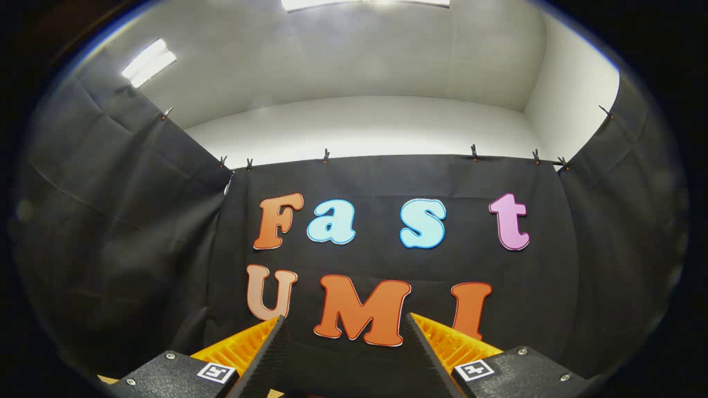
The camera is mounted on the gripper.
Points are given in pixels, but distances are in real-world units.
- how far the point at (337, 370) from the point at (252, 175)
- The estimated distance from the point at (252, 175) to the point at (337, 370) is 128.7 centimeters.
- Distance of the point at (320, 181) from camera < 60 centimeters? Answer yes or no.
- No
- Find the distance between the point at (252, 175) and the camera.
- Looking through the camera, the point at (252, 175) is about 132.1 centimeters away.
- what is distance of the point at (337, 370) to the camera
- Looking through the camera, the point at (337, 370) is about 59.0 centimeters away.
